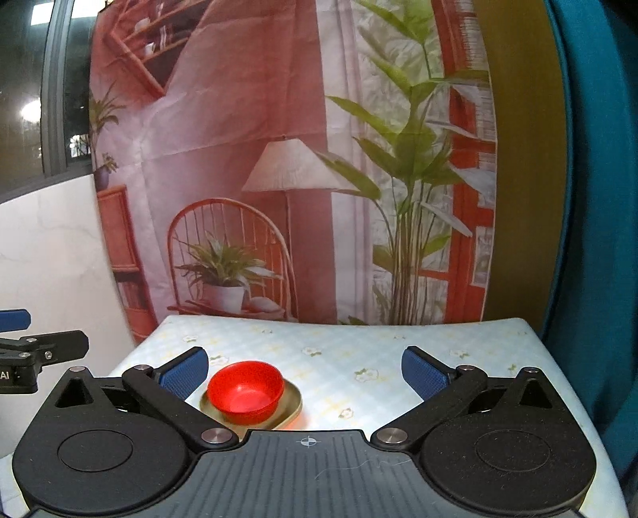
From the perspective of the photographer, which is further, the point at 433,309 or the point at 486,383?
the point at 433,309

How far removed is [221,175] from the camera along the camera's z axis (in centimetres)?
73.5

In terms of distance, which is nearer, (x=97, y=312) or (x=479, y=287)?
(x=479, y=287)

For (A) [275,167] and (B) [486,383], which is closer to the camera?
(B) [486,383]

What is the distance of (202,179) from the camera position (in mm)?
754

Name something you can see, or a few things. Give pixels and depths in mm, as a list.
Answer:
- bowl (246,390): 491 mm

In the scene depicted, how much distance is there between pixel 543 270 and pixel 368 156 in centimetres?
55.0

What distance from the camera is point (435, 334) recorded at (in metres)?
0.64

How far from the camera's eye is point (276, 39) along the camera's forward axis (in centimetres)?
55.6

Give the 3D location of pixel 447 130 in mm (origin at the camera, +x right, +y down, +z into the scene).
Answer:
(321, -331, 547)

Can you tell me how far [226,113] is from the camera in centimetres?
66.7

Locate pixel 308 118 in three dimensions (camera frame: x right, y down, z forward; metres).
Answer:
(0.012, -0.374, 0.623)

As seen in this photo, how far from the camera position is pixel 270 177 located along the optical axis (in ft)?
2.31

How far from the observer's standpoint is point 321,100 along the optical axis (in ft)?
1.96

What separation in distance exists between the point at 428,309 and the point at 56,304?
1.29m

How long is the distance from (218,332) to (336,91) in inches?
25.76

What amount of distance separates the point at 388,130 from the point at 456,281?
1.299 feet

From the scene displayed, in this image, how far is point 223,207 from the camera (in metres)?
0.77
